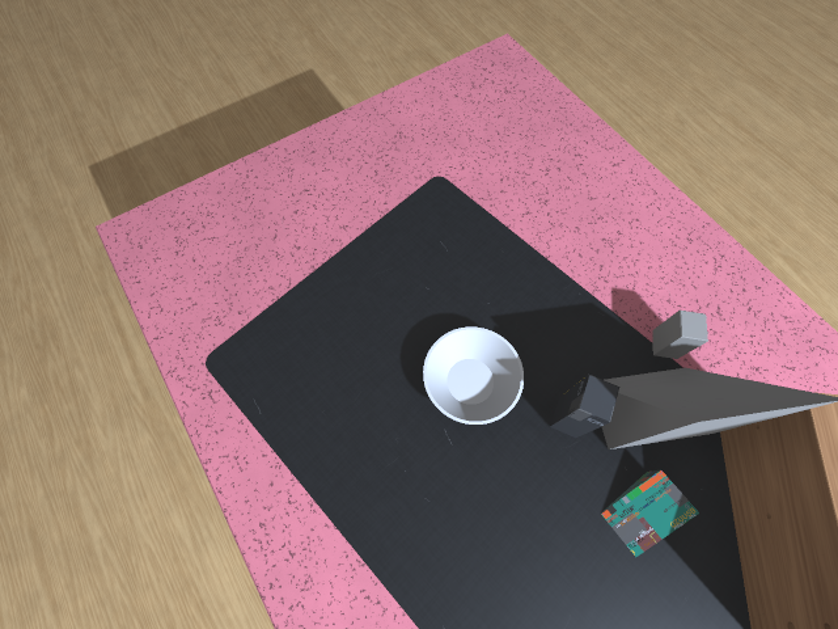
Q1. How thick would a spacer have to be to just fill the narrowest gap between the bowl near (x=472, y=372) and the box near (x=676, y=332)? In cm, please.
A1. 13.9 centimeters

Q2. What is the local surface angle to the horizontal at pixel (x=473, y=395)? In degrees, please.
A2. 0 degrees

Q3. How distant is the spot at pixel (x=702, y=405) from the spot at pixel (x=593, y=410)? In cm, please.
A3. 7.1 centimeters

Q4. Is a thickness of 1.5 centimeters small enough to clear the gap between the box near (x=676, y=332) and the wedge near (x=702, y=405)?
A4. Nope

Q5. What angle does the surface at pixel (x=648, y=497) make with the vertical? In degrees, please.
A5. 66 degrees

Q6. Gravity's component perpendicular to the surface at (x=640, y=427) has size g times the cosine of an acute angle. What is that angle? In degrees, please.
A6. 90 degrees

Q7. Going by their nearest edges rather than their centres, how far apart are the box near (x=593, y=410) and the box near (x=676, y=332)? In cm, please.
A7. 9.1 centimeters

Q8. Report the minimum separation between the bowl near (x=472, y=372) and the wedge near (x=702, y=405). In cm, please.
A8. 7.1 centimeters

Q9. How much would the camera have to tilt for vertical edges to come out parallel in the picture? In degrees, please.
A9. 67 degrees

